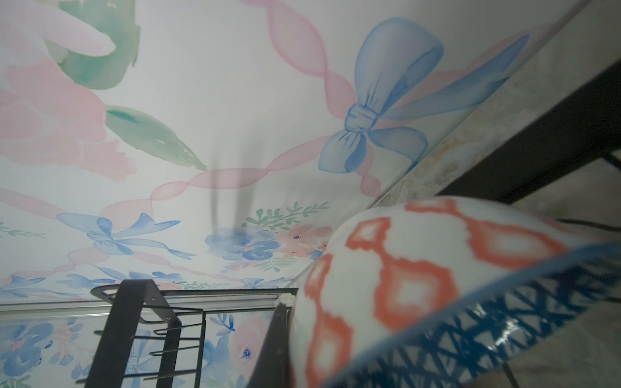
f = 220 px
Which is the more faraway one, point (233, 345) or point (78, 272)? point (233, 345)
Would you say point (63, 243) is behind point (523, 59), depth-wise, from the camera's view? (yes/no) yes
point (391, 150) vs point (114, 16), which is further away point (391, 150)
Could you estimate how far point (364, 162) is from the camera? Use cm. 24.4
